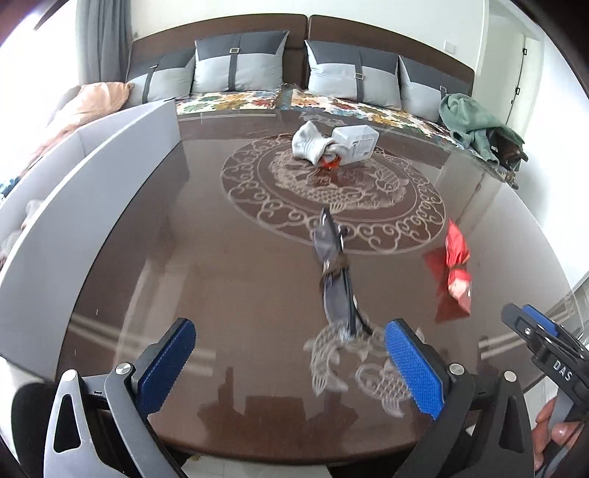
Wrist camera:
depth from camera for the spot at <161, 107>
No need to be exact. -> 11 inches
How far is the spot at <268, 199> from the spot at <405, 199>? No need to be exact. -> 8 inches
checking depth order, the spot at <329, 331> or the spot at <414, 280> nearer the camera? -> the spot at <329, 331>
